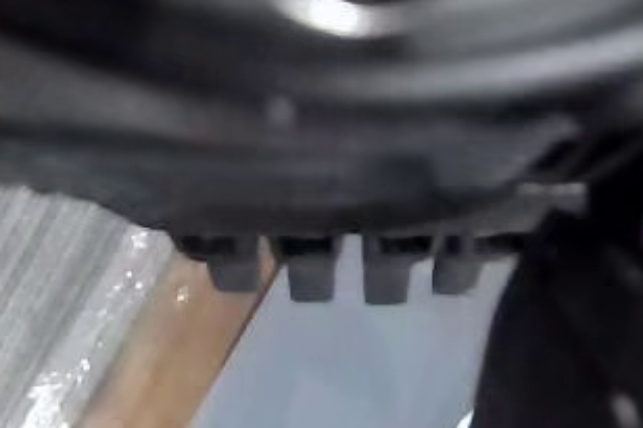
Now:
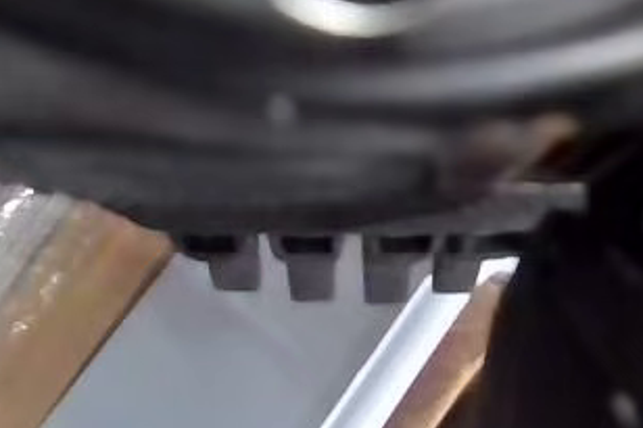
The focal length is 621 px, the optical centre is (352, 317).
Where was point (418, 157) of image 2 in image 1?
on the gripper
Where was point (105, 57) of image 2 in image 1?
on the gripper
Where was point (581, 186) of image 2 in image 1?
on the gripper
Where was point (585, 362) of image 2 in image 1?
on the gripper
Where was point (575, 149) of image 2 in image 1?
on the gripper
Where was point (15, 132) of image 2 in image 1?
on the gripper
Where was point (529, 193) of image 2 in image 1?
on the gripper
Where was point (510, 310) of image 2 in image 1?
on the gripper
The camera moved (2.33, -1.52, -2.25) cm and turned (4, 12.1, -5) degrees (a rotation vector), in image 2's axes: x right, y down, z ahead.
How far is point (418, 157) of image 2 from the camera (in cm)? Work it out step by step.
Match in image 1: it moves with the camera, so can't triangulate
Depth ≈ 5.0 cm
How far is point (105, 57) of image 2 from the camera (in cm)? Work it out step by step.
Match in image 1: it moves with the camera, so can't triangulate
Depth ≈ 4.4 cm
